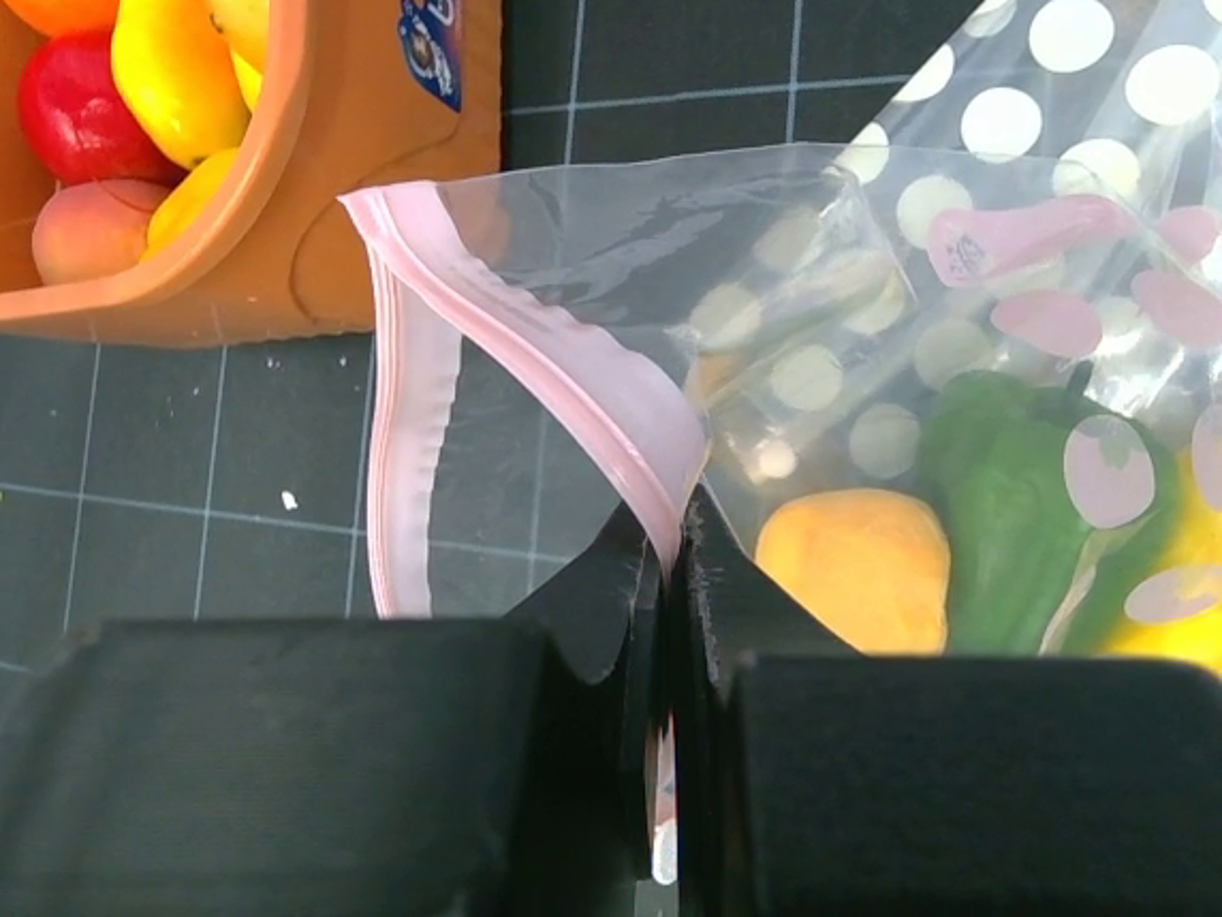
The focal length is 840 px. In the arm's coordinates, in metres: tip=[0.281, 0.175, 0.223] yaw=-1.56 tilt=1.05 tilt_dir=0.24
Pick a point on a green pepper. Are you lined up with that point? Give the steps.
Green pepper: at (994, 437)
Going straight down, the gripper lands at: (824, 508)
Error right in the picture ≈ 0.053 m
Error up in the picture ≈ 0.024 m
Picture right, in the arm's axes = (cos(yaw), sin(yaw)) = (cos(-1.56), sin(-1.56)) = (0.011, -1.000)
Picture up, in the arm's axes = (-sin(yaw), cos(yaw)) = (1.000, 0.011)
Move = error right · picture right + error up · picture up = 0.053 · (0.011, -1.000) + 0.024 · (1.000, 0.011) = (0.025, -0.053) m
New position = tip + move = (0.281, 0.175) + (0.025, -0.053) = (0.306, 0.122) m
Distance to move = √(0.025² + (-0.053)²) = 0.059 m
Lined up (within 0.02 m)? 0.059 ≥ 0.02, so no
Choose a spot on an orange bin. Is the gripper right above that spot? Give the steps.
Orange bin: at (268, 266)
Going straight down, the gripper lands at: (824, 508)
Error right in the picture ≈ -0.182 m
Error up in the picture ≈ 0.083 m
Picture right, in the arm's axes = (cos(yaw), sin(yaw)) = (cos(-1.56), sin(-1.56)) = (0.011, -1.000)
Picture up, in the arm's axes = (-sin(yaw), cos(yaw)) = (1.000, 0.011)
Move = error right · picture right + error up · picture up = -0.182 · (0.011, -1.000) + 0.083 · (1.000, 0.011) = (0.081, 0.183) m
New position = tip + move = (0.281, 0.175) + (0.081, 0.183) = (0.362, 0.358) m
Distance to move = √(0.081² + 0.183²) = 0.200 m
Lined up (within 0.02 m)? 0.200 ≥ 0.02, so no
